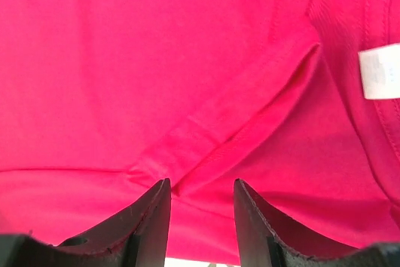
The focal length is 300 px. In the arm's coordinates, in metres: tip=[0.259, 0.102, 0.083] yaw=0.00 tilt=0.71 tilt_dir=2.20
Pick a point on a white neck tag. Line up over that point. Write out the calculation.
White neck tag: pixel (386, 71)
Where the gripper would land: (243, 151)
Offset right in the picture ≈ 0.075 m
Offset up in the picture ≈ 0.055 m
Picture right, in the arm's axes = (cos(yaw), sin(yaw)) = (cos(0.00), sin(0.00)) = (1.000, 0.000)
Picture up, in the arm's axes = (-sin(yaw), cos(yaw)) = (0.000, 1.000)
Move = offset right × picture right + offset up × picture up = 0.075 × (1.000, 0.000) + 0.055 × (0.000, 1.000) = (0.075, 0.055) m
New position = tip + move = (0.259, 0.102) + (0.075, 0.055) = (0.334, 0.157) m
Length of the move = √(0.075² + 0.055²) = 0.093 m
Lined up before the move (within 0.02 m)? 0.093 ≥ 0.02, so no
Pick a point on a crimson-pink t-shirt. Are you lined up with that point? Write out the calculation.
Crimson-pink t-shirt: pixel (108, 56)
Where the gripper would land: (243, 151)
Offset right in the picture ≈ -0.120 m
Offset up in the picture ≈ 0.061 m
Picture right, in the arm's axes = (cos(yaw), sin(yaw)) = (cos(0.00), sin(0.00)) = (1.000, 0.000)
Picture up, in the arm's axes = (-sin(yaw), cos(yaw)) = (0.000, 1.000)
Move = offset right × picture right + offset up × picture up = -0.120 × (1.000, 0.000) + 0.061 × (0.000, 1.000) = (-0.120, 0.061) m
New position = tip + move = (0.259, 0.102) + (-0.120, 0.061) = (0.139, 0.163) m
Length of the move = √((-0.120)² + 0.061²) = 0.135 m
Lined up (within 0.02 m)? 0.135 ≥ 0.02, so no
